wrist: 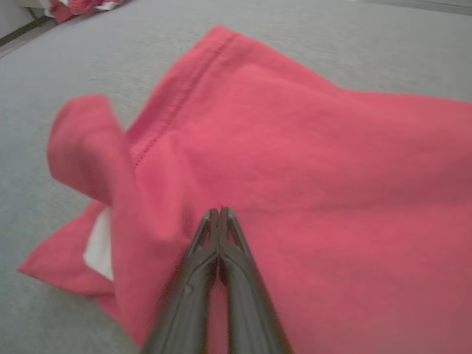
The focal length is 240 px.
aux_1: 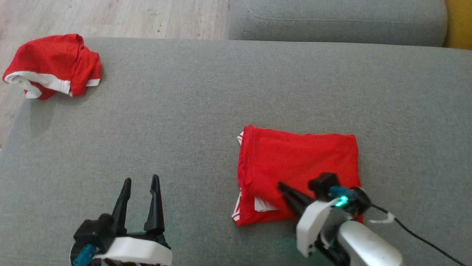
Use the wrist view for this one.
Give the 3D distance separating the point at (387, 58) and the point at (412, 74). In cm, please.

2.7 centimetres

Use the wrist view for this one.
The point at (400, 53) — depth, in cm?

20.7 centimetres

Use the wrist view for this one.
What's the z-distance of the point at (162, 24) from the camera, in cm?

32.8 centimetres

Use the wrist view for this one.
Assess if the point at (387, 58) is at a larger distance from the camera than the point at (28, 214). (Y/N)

Y

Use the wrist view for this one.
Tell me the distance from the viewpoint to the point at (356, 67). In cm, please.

19.8 centimetres

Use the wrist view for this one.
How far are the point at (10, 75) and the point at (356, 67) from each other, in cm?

43.5 centimetres

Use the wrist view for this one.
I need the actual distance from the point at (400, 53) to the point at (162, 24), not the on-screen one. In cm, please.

28.0 centimetres

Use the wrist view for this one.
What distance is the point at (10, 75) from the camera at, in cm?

32.0 centimetres

